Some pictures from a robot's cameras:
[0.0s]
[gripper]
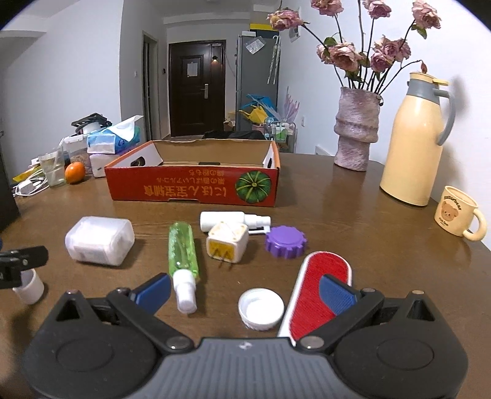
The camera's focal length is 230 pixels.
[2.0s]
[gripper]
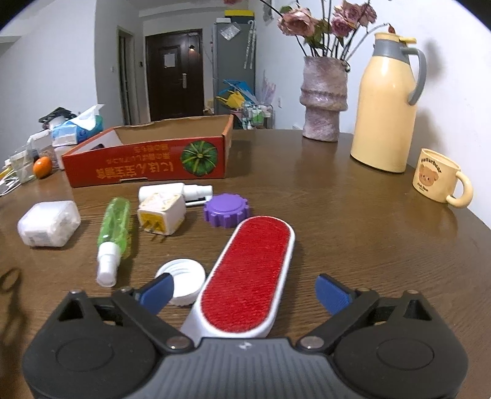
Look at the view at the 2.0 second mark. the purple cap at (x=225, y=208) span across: 2 inches
